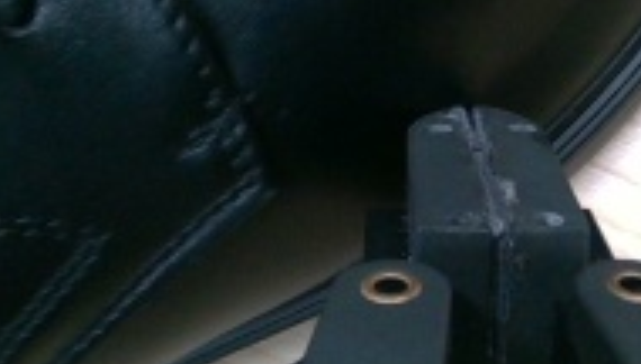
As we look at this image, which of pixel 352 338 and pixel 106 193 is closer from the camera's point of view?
pixel 352 338

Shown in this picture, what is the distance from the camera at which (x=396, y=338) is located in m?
0.064

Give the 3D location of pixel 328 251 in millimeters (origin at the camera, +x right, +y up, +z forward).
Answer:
(2, -10, 109)

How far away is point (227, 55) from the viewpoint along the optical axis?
8.3 cm

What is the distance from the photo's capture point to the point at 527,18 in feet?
0.297

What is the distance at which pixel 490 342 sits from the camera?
8.0 centimetres

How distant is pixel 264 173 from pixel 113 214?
0.018 metres

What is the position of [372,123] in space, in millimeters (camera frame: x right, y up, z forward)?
(7, 8, 93)

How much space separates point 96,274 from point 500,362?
4.8 cm

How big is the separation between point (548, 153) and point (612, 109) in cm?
2.2

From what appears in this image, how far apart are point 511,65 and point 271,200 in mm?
36

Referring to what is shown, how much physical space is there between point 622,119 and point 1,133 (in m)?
0.080

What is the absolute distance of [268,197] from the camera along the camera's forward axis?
0.308ft

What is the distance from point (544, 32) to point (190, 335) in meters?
0.065

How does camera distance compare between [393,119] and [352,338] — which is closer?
[352,338]

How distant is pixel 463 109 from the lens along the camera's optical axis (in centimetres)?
9.6

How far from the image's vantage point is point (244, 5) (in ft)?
0.266

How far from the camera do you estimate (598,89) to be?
0.102 m

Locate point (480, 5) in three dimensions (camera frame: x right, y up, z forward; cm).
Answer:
(2.0, 2.2, 8.8)

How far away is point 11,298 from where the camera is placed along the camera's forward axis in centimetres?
8.9
